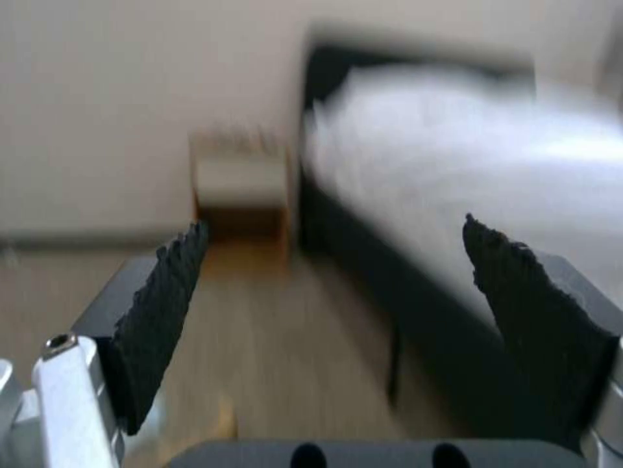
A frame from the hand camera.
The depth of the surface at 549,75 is 204 cm.
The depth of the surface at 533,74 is 200 cm.
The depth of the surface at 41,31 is 127 cm.
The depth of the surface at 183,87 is 145 cm.
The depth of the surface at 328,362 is 97 cm.
